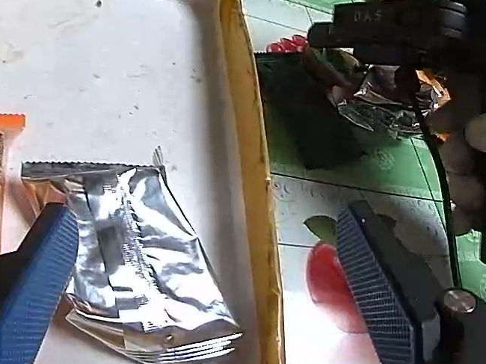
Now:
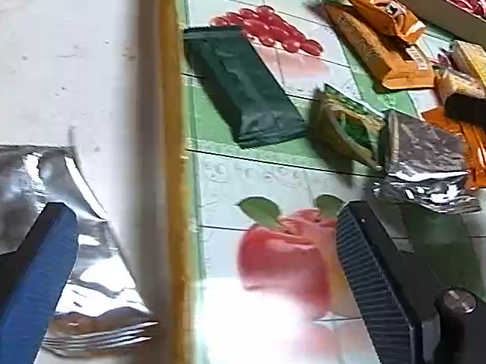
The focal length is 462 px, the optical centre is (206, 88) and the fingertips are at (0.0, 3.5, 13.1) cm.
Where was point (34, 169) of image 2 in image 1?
[126, 187]
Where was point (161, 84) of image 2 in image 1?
[233, 106]
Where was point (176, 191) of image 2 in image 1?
[263, 210]
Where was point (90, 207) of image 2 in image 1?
[181, 225]
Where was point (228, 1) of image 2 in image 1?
[282, 27]
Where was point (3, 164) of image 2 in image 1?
[93, 182]
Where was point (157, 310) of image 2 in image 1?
[242, 322]
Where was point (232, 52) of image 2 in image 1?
[292, 78]
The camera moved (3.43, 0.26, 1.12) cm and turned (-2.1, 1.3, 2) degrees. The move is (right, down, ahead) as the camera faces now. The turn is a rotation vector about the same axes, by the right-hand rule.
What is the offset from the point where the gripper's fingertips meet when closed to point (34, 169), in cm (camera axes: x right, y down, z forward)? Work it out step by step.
Same point in image 1: (126, 187)
Lens distortion: too large to triangulate
Estimated depth ≈ 18.0 cm
Right of the camera ≈ -7.2 cm
Down from the camera ≈ 3.3 cm
From the fingertips = (right, down, depth) − fingertips = (-7.2, 3.3, 18.0) − (0.0, 3.5, 13.1) = (-7.2, -0.2, 4.9) cm
Between the fingers? no
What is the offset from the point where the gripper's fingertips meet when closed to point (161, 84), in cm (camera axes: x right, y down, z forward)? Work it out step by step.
Same point in image 1: (233, 106)
Lens distortion: small
Corrected for the turn = (233, 106) rotated by (2.1, -1.3, -2) degrees = (223, 88)
Disparity in x = 223 − 161 = 62 px
Pixels from centre = 223 − 206 = 17 px
Depth = (focal length × move right − pixels from centre × move ahead) / disparity = (462 × 3.43 − 17 × 1.12) / 62 = (1584.66 − 19.04) / 62 = 1565.62 / 62 = 25.3 cm
Right of the camera = (x − centre x) × depth / focal length = (161 − 206) × 25.3 / 462 = -2.5 cm
Down from the camera = (y − centre y) × depth / focal length = (84 − 88) × 25.3 / 462 = -0.2 cm
From the fingertips = (right, down, depth) − fingertips = (-2.5, -0.2, 25.3) − (0.0, 3.5, 13.1) = (-2.5, -3.7, 12.2) cm
Between the fingers? no
